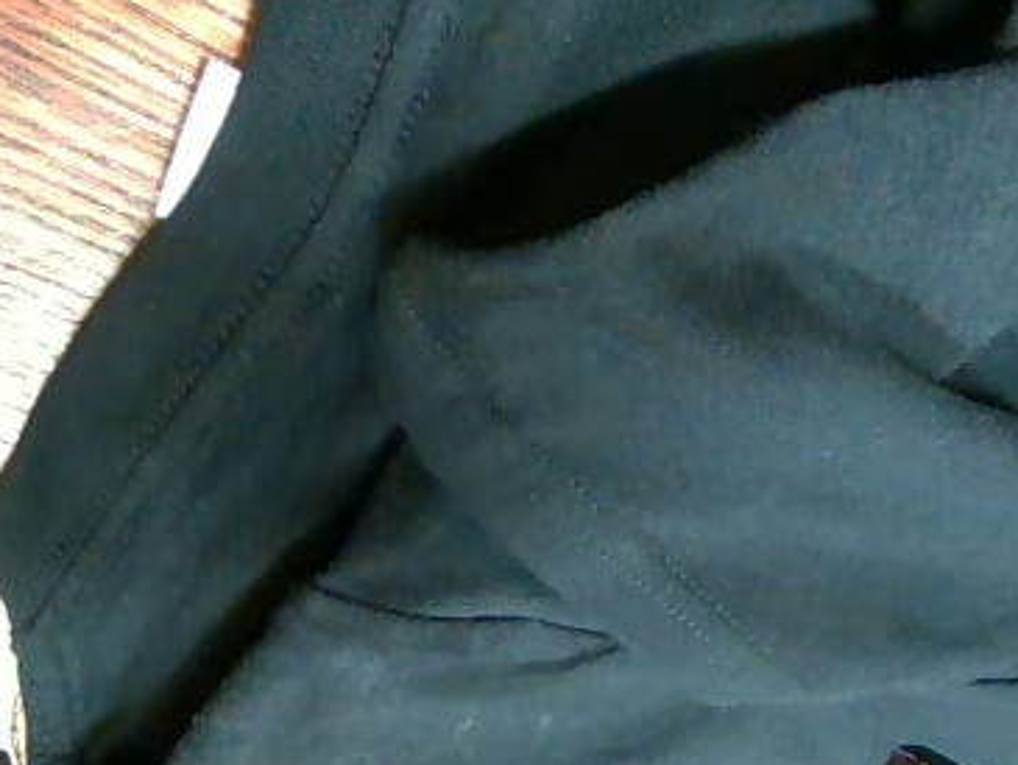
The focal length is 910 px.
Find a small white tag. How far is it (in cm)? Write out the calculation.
Pixel: (196, 132)
Edges: (166, 216), (225, 62)
Size in pixels = sqrt((225 - 166)^2 + (216 - 62)^2) = 165 px
Real size: about 2.5 cm
Depth = focal length * real size / size in pixels = 910 * 2.5 / 165 = 13.8 cm
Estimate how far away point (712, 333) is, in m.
0.148
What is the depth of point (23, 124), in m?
0.135
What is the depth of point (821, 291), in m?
0.149
